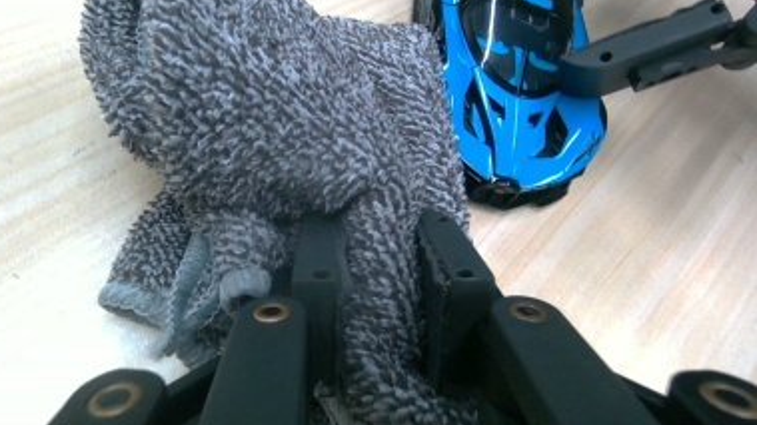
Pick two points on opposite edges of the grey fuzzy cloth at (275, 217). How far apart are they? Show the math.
True span ≈ 7.4 cm
Edges: (133, 228), (464, 203)
Apparent span = √((464 − 133)² + (228 − 203)²) = 332 px
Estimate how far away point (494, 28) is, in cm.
14.4
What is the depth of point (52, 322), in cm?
10.5
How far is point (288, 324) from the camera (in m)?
0.065
